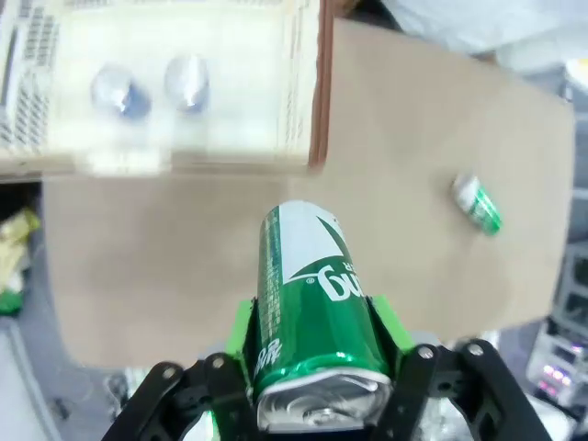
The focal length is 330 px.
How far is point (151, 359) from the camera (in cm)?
51.7
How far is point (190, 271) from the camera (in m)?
0.507
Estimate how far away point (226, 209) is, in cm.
50.3
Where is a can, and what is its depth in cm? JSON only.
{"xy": [322, 378], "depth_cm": 9.5}
